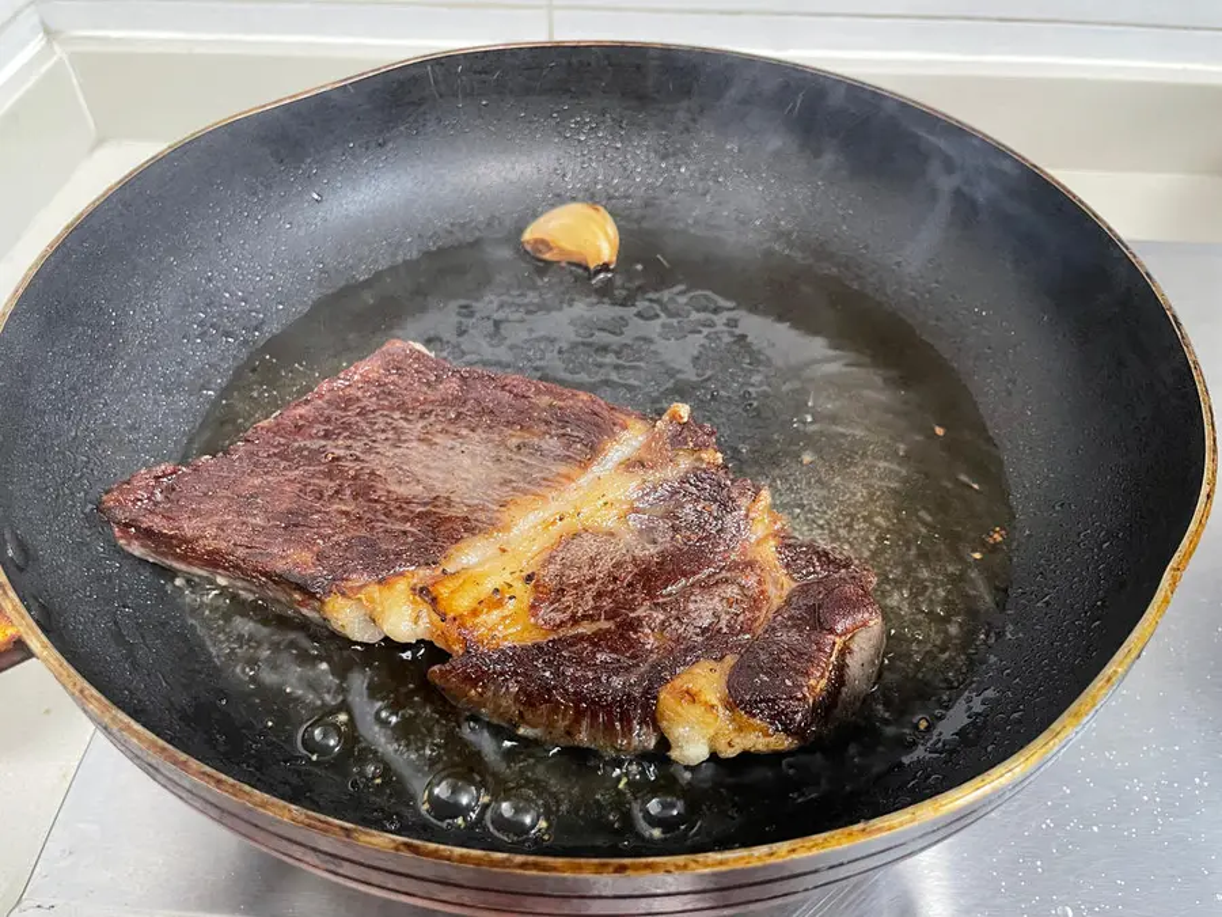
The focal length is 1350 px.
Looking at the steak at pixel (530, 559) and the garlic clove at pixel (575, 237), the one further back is the garlic clove.
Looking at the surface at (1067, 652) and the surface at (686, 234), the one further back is the surface at (686, 234).
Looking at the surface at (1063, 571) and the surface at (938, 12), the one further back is the surface at (938, 12).
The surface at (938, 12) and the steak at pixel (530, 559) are 0.27 m apart.
